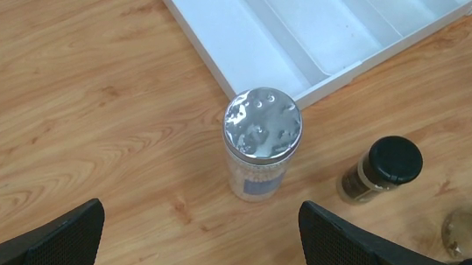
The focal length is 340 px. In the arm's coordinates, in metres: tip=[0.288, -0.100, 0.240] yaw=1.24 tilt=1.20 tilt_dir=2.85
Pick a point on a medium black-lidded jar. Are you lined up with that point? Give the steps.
Medium black-lidded jar: at (392, 163)
Going straight down, the gripper lands at: (227, 253)
Gap right in the image ~ 0.138 m
Gap up in the image ~ 0.060 m
Image right, in the arm's axes = (cos(yaw), sin(yaw)) = (cos(1.24), sin(1.24)) = (0.325, 0.946)
Image up, in the arm's axes = (-sin(yaw), cos(yaw)) = (-0.946, 0.325)
Move = gap right * image right + gap up * image up = 0.138 * (0.325, 0.946) + 0.060 * (-0.946, 0.325) = (-0.012, 0.150) m
Goal = tip + move = (0.288, -0.100) + (-0.012, 0.150) = (0.276, 0.050) m
Length of the move = sqrt((-0.012)**2 + 0.150**2) = 0.150 m
Lined up (within 0.02 m)? 0.150 >= 0.02, so no
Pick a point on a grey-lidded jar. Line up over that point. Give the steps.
Grey-lidded jar: at (262, 128)
Going straight down, the gripper lands at: (227, 253)
Gap right in the image ~ 0.034 m
Gap up in the image ~ 0.074 m
Image right, in the arm's axes = (cos(yaw), sin(yaw)) = (cos(1.24), sin(1.24)) = (0.325, 0.946)
Image up, in the arm's axes = (-sin(yaw), cos(yaw)) = (-0.946, 0.325)
Move = gap right * image right + gap up * image up = 0.034 * (0.325, 0.946) + 0.074 * (-0.946, 0.325) = (-0.059, 0.056) m
Goal = tip + move = (0.288, -0.100) + (-0.059, 0.056) = (0.229, -0.044) m
Length of the move = sqrt((-0.059)**2 + 0.056**2) = 0.081 m
Already lined up (within 0.02 m)? 0.081 >= 0.02, so no
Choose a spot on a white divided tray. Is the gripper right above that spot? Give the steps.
White divided tray: at (291, 21)
Going straight down, the gripper lands at: (227, 253)
Gap right in the image ~ 0.088 m
Gap up in the image ~ 0.285 m
Image right, in the arm's axes = (cos(yaw), sin(yaw)) = (cos(1.24), sin(1.24)) = (0.325, 0.946)
Image up, in the arm's axes = (-sin(yaw), cos(yaw)) = (-0.946, 0.325)
Move = gap right * image right + gap up * image up = 0.088 * (0.325, 0.946) + 0.285 * (-0.946, 0.325) = (-0.241, 0.176) m
Goal = tip + move = (0.288, -0.100) + (-0.241, 0.176) = (0.047, 0.076) m
Length of the move = sqrt((-0.241)**2 + 0.176**2) = 0.298 m
Lined up (within 0.02 m)? 0.298 >= 0.02, so no
